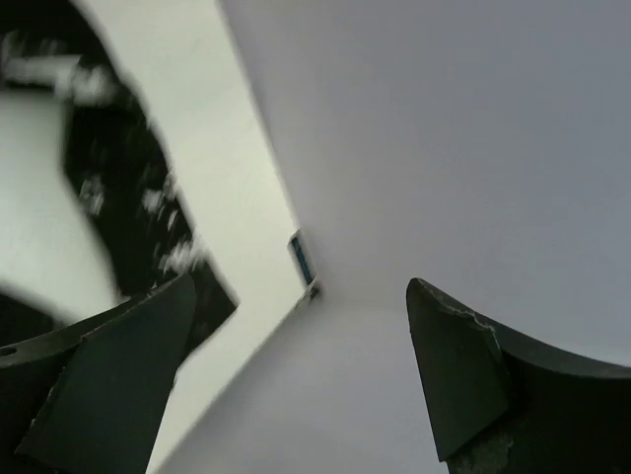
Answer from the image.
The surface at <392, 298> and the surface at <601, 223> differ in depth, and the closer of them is the surface at <601, 223>.
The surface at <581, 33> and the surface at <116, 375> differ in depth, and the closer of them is the surface at <116, 375>.
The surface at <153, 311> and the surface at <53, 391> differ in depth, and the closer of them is the surface at <53, 391>.
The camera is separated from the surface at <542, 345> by 8.4 cm.
